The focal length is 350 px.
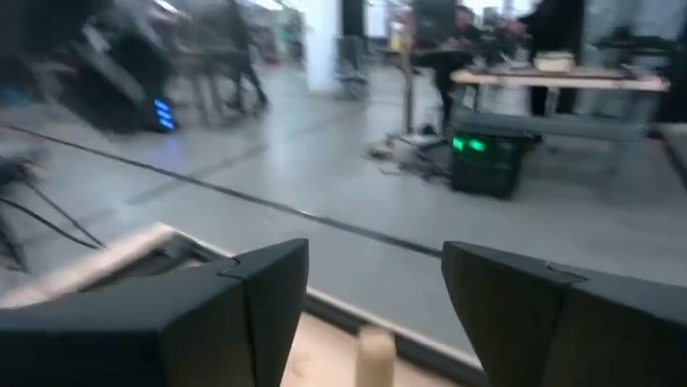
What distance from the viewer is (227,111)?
5006 mm

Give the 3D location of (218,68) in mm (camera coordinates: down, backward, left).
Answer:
(-1691, -4626, 1667)

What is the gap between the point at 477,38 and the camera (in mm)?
2886

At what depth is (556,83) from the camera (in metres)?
2.286

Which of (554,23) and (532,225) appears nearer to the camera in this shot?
(532,225)

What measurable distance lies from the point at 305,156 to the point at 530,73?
209.2 centimetres

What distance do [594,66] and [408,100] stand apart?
1539 mm

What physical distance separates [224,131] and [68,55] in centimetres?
456.8

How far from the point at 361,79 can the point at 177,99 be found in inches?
104.24

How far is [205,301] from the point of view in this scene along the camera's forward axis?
0.153 feet

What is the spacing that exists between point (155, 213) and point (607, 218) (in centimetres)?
317.5

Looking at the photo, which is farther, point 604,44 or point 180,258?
point 604,44

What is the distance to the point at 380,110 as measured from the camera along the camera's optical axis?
499.1 cm

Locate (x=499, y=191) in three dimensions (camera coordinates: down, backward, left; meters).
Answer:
(-0.029, -2.564, -1.145)

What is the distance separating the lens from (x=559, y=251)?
198.9 cm

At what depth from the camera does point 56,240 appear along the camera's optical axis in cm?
233.0

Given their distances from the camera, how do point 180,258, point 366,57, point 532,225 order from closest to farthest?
point 180,258
point 532,225
point 366,57

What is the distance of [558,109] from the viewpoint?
2.665 metres

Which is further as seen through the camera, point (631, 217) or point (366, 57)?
point (366, 57)

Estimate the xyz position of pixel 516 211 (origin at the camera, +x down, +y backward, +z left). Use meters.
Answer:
(0.106, -2.404, -1.193)

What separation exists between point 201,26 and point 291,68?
1584 millimetres

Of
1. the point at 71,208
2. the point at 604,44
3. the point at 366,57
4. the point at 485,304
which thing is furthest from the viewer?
the point at 366,57

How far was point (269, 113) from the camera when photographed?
5202 mm
